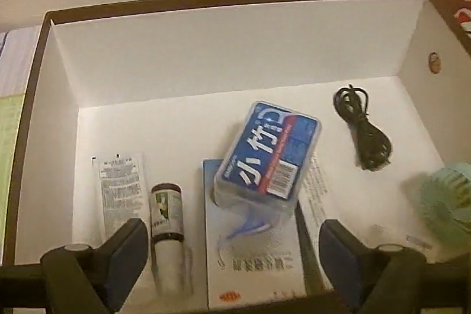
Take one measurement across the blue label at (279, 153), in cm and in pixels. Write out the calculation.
Actual size: about 4.9 cm
Edge pixels: (238, 138), (304, 163)
Apparent size = sqrt((304 - 238)^2 + (163 - 138)^2) = 71 px
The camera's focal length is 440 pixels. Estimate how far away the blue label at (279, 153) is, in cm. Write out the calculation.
Distance = focal length * actual size / apparent size = 440 * 4.9 / 71 = 30.4 cm
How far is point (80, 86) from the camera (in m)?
0.39
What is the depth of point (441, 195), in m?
0.32
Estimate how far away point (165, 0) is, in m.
0.34
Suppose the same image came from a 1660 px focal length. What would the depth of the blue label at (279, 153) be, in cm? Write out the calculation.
Distance = focal length * actual size / apparent size = 1660 * 4.9 / 71 = 114.6 cm
